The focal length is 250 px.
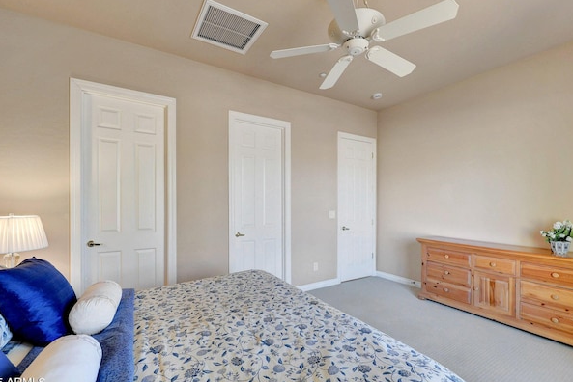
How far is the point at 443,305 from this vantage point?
315 cm

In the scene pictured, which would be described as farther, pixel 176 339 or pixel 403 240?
pixel 403 240

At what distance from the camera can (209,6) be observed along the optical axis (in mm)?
2064

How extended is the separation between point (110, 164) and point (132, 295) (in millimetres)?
1417

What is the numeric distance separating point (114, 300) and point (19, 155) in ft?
5.68

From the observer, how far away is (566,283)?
2.28 metres

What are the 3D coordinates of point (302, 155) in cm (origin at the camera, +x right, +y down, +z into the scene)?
(24, -51, 369)

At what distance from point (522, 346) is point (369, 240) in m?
2.31

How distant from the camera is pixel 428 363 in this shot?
1.01 meters

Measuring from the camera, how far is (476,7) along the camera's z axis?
2.10 metres

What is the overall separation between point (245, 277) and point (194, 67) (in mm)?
2350

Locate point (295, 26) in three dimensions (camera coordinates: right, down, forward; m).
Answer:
(0.08, -1.47, 2.29)

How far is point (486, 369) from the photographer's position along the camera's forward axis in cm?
196

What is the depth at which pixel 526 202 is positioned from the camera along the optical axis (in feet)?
9.48

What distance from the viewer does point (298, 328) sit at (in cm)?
127

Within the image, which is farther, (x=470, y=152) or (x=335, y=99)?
(x=335, y=99)

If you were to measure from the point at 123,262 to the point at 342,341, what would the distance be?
2308mm

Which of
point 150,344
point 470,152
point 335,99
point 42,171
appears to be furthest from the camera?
point 335,99

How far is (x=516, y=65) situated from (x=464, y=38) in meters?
1.06

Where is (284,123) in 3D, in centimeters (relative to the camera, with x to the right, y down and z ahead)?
(-3, -92, 352)

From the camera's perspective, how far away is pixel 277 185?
3499mm

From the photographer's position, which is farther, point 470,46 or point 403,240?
point 403,240

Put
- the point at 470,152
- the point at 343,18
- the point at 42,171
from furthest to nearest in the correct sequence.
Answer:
1. the point at 470,152
2. the point at 42,171
3. the point at 343,18
